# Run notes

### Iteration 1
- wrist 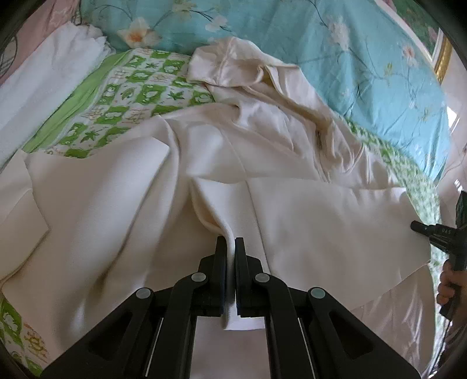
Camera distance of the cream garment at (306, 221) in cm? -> 17.0
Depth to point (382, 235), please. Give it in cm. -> 20.2
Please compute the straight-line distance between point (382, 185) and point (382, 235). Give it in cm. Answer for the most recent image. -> 11.7

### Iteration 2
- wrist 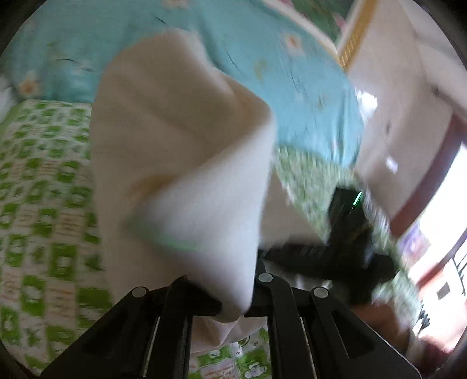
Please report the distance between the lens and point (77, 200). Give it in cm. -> 17.2

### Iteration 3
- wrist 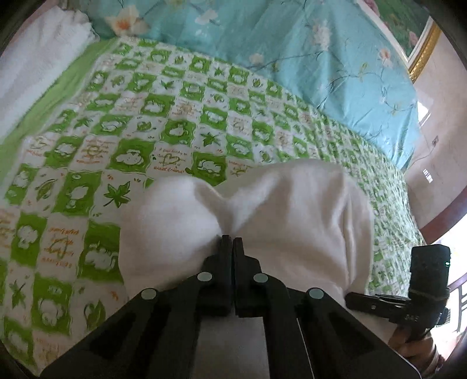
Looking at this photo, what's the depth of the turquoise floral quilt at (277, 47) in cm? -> 27.5

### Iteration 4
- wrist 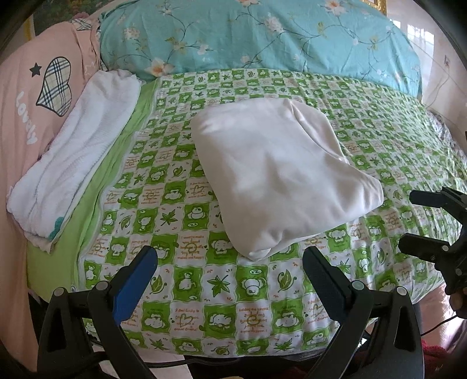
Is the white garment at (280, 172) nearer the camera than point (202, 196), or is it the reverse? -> white garment at (280, 172)
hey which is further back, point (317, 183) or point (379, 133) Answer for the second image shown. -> point (379, 133)
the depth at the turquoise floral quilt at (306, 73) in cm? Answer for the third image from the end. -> 40.9
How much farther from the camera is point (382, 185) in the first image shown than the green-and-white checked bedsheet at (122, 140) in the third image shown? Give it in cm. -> 10.2
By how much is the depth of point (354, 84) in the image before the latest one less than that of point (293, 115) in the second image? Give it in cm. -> 14.9
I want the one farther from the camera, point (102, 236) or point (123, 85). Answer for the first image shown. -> point (123, 85)
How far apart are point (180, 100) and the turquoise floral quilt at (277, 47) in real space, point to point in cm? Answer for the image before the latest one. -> 25.4
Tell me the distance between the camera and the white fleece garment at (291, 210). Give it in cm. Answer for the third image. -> 14.6
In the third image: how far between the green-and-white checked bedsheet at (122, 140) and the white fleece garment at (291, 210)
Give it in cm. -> 18.0
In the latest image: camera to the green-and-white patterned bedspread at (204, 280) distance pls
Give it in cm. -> 20.1
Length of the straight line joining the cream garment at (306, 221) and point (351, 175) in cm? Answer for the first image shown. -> 16.3
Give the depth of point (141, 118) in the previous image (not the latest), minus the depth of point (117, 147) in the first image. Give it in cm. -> 6.5
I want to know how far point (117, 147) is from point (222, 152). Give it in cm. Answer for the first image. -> 10.8
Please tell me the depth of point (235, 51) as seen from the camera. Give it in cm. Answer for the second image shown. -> 30.6
